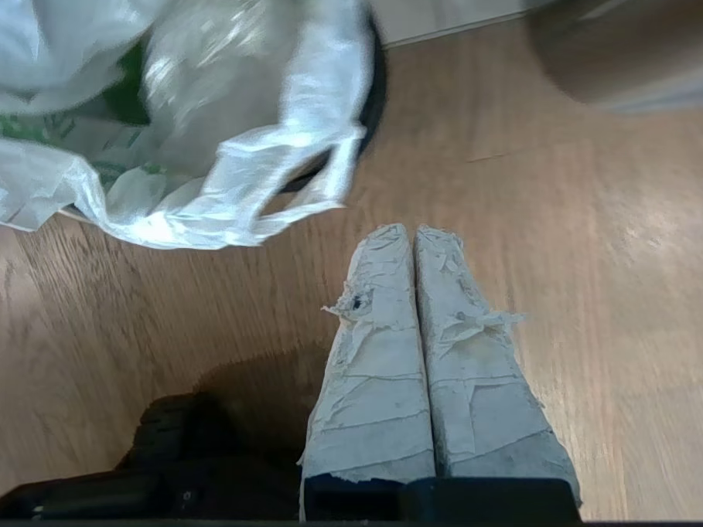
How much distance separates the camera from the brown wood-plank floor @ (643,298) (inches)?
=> Roughly 20.9 in
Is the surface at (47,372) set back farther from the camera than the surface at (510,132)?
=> Yes
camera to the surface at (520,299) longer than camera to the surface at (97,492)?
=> Yes
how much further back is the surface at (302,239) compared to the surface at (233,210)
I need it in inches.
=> Roughly 12.1 in
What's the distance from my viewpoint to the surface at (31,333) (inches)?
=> Roughly 24.6 in
